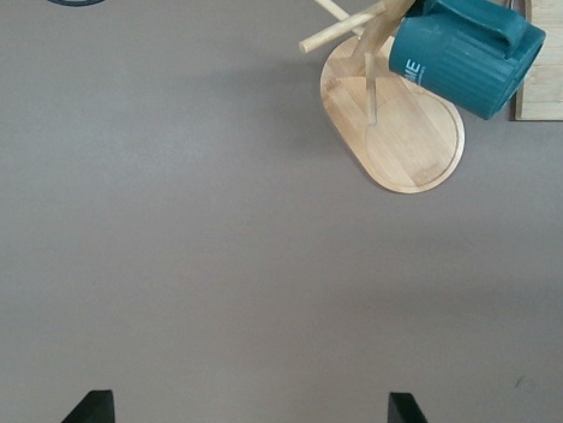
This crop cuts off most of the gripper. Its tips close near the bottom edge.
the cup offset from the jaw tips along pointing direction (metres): 0.203
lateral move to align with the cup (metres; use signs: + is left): -0.151
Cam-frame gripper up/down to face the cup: up
